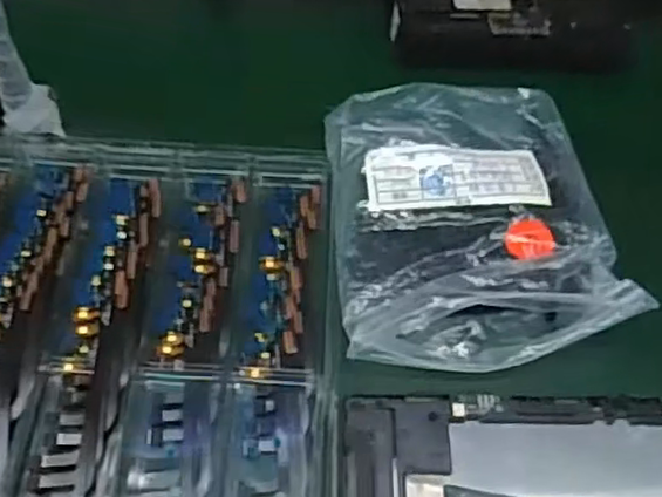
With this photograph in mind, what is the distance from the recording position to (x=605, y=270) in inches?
15.35

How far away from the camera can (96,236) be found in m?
0.40

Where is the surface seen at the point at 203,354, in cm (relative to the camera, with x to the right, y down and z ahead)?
(-6.0, 5.0, 36.9)

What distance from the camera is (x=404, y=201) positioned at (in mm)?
410

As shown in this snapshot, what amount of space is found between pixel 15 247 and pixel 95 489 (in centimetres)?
13.3

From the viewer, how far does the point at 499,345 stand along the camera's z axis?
37.4 centimetres

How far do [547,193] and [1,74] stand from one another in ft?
0.96

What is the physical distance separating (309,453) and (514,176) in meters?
0.18

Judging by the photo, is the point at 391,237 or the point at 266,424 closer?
the point at 266,424

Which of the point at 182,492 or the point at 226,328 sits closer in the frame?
the point at 182,492

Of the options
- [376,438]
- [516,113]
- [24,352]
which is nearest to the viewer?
[376,438]

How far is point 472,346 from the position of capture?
1.232ft

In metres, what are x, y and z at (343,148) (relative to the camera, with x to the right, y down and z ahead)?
(0.007, -0.056, 0.438)

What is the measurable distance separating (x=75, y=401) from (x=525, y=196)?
24.5 centimetres

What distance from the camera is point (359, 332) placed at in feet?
1.22

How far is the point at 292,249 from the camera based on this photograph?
0.41 m

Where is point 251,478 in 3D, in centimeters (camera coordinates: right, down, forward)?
(-3.4, 9.9, 33.4)

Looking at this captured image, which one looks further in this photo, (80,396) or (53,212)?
(53,212)

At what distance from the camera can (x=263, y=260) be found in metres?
0.40

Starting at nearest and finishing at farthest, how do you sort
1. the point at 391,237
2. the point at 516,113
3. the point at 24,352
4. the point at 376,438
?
the point at 376,438
the point at 24,352
the point at 391,237
the point at 516,113

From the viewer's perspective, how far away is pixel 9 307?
372 mm

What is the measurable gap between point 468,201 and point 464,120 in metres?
0.06

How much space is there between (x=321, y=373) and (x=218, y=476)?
0.07 meters
